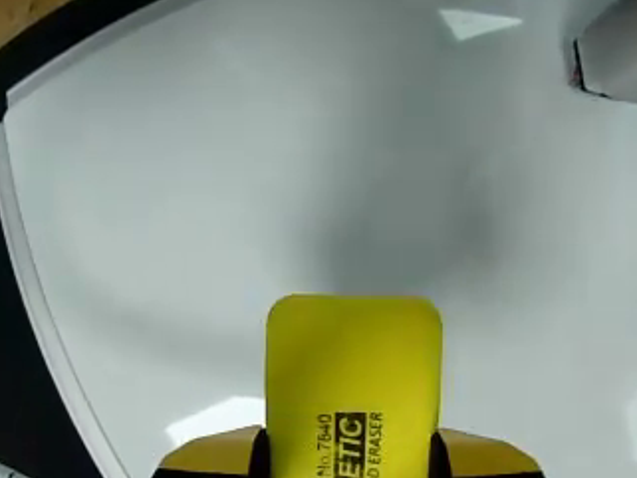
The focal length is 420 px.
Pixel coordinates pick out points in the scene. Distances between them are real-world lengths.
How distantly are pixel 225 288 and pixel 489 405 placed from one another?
0.507ft

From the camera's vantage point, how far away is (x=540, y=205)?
21.3 cm

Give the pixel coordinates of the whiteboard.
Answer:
[302, 165]

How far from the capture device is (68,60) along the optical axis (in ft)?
0.73

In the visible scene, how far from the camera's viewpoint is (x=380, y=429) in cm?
9.4

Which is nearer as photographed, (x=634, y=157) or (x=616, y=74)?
(x=616, y=74)

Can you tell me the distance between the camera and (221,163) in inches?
8.43

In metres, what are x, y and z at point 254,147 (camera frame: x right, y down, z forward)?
(-0.034, -0.048, 0.215)

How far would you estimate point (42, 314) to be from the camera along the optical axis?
0.673ft

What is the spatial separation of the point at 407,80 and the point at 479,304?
5.10 inches

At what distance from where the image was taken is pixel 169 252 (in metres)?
0.21

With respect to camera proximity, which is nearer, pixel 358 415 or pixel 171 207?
pixel 358 415

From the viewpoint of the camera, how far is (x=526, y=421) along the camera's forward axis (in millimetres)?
201

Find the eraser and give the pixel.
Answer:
(354, 433)

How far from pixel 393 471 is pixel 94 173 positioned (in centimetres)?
21.4

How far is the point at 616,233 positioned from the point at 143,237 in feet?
0.91

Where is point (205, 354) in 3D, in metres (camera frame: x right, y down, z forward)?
(-0.059, 0.058, 0.204)

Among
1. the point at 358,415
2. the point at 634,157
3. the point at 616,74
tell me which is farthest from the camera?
the point at 634,157

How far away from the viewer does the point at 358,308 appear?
0.10 metres
